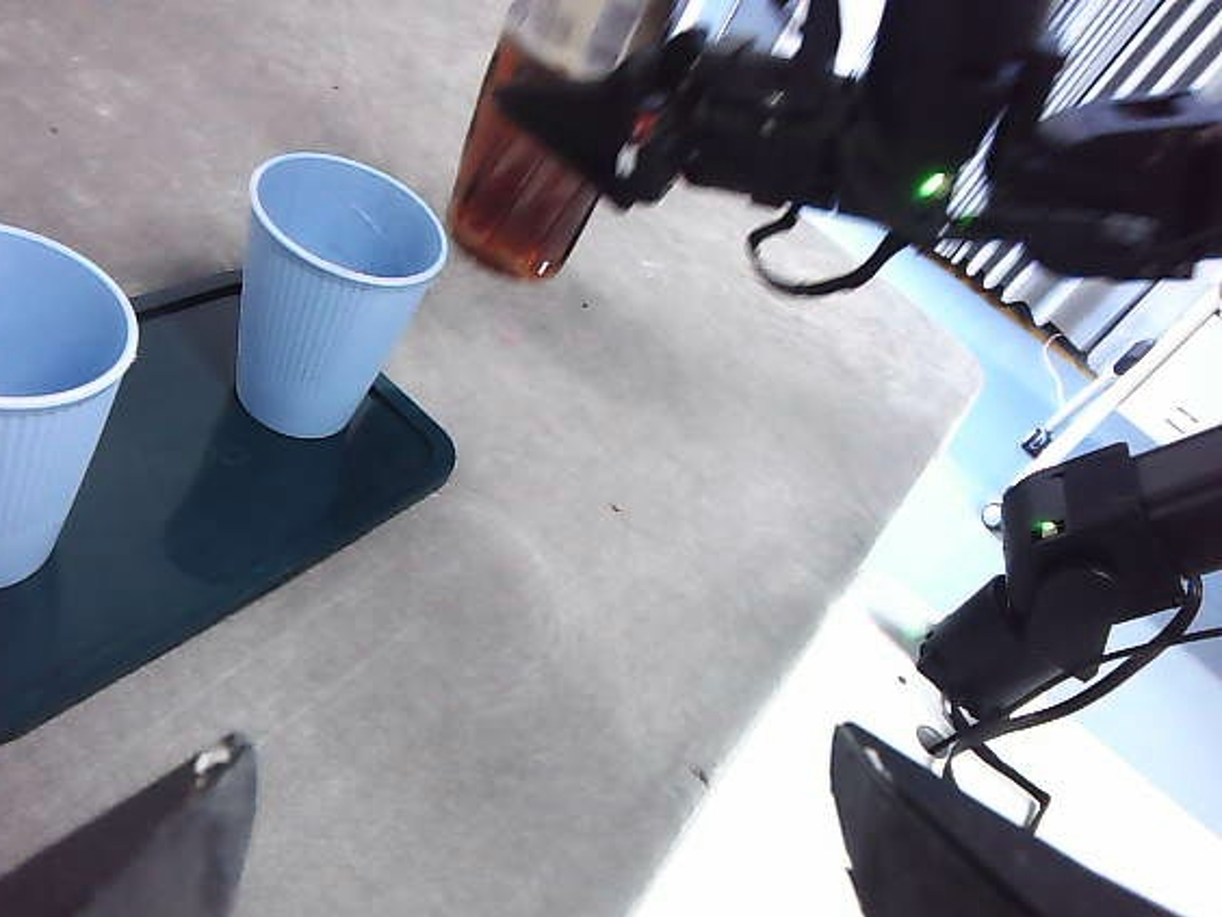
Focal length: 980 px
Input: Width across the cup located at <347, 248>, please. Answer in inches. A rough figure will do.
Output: 3 inches.
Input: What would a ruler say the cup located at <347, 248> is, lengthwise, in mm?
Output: 124 millimeters.
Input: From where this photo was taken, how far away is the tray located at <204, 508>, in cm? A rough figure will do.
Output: 42 centimeters.
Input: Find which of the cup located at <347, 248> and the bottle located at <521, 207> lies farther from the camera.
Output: The bottle.
